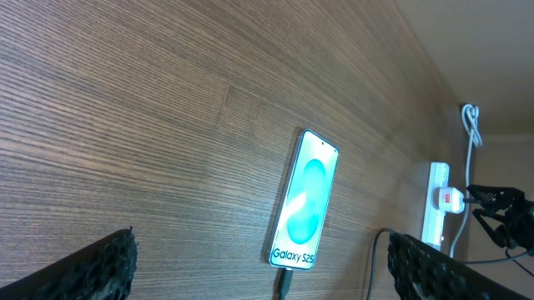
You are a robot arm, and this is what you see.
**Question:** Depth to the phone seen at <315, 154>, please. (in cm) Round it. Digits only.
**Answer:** 31

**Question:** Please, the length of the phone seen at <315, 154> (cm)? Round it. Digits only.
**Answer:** 15

